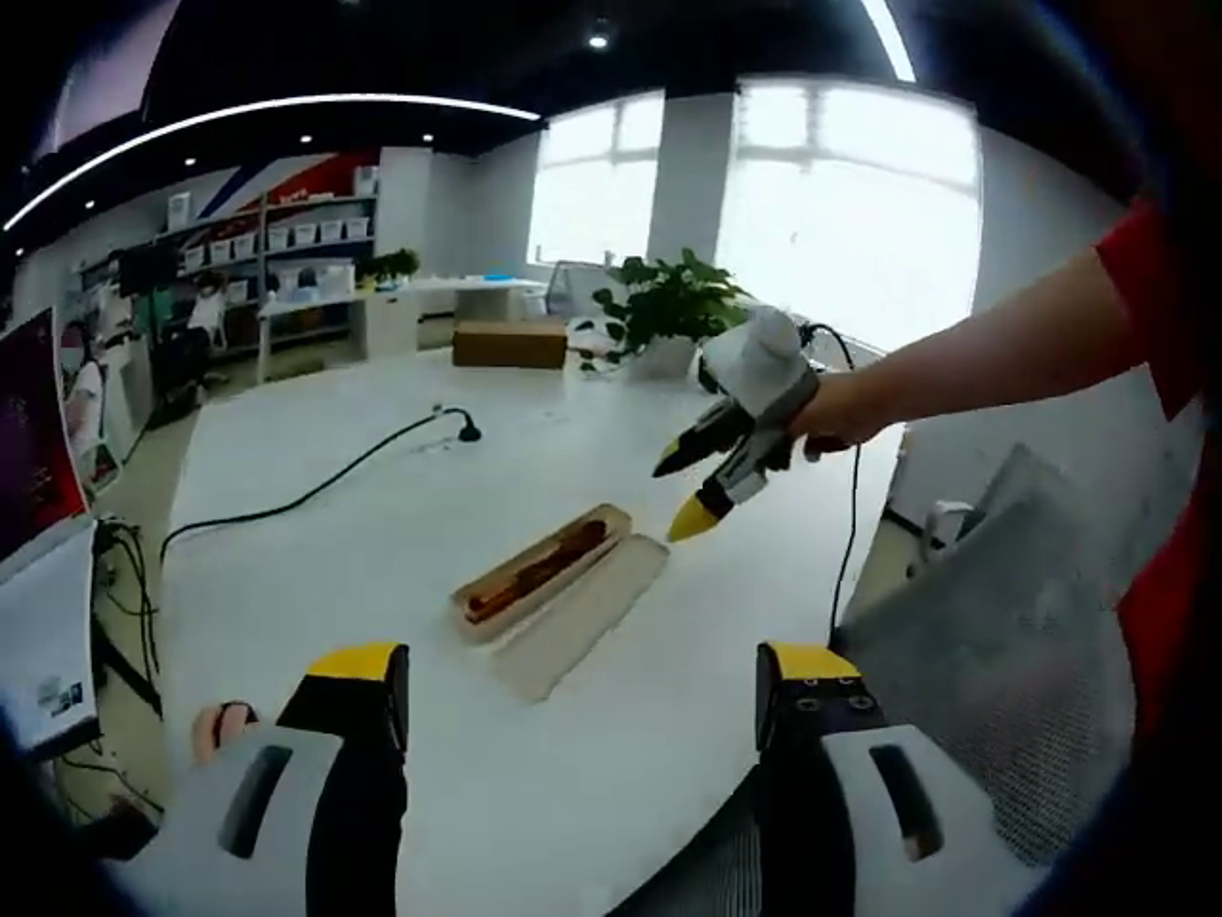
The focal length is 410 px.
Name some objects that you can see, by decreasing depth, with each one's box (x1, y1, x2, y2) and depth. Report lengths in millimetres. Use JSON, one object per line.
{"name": "white storage bin", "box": [321, 220, 344, 243], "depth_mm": 3715}
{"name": "white storage bin", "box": [353, 164, 378, 197], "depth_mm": 3712}
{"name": "green potted plant", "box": [355, 248, 420, 288], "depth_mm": 2824}
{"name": "green potted plant", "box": [580, 248, 747, 378], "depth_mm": 1006}
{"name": "brown cardboard box", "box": [453, 321, 567, 369], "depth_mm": 999}

